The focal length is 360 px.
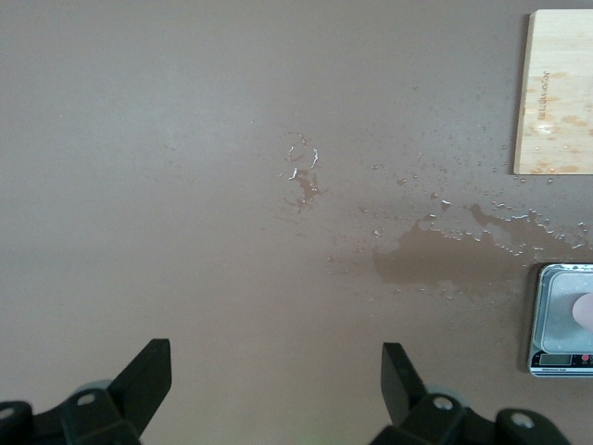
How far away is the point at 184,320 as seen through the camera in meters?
0.619

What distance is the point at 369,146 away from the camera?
22.41 inches

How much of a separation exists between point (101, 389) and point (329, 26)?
1.848 feet

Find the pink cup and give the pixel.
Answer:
(586,311)

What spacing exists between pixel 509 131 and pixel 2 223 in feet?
2.739

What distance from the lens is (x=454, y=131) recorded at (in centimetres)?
56.6

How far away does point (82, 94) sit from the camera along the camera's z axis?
21.67 inches

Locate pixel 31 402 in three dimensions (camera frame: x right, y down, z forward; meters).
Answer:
(-0.482, 0.317, 0.642)

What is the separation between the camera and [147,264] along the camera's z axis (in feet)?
1.971

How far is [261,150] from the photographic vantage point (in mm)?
569

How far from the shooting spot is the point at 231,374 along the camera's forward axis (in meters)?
0.637

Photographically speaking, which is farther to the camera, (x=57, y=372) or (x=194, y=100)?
(x=57, y=372)

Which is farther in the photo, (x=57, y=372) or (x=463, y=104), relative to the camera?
(x=57, y=372)

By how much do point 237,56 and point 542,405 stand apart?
2.644 feet

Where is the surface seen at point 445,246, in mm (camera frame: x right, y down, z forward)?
(244, 33, 599)

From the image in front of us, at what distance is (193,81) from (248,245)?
27.1 cm

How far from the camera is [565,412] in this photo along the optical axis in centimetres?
65.6

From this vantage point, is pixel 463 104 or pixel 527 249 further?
pixel 527 249
